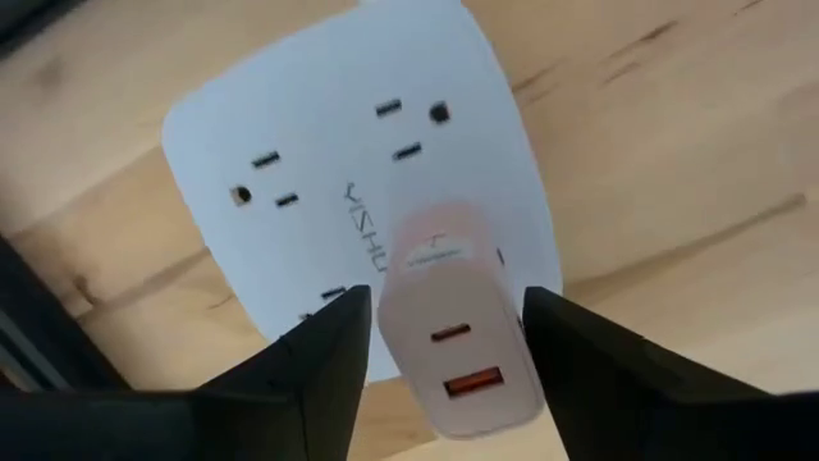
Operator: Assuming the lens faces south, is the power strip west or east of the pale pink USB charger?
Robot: east
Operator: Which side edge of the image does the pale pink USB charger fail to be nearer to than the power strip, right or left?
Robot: left
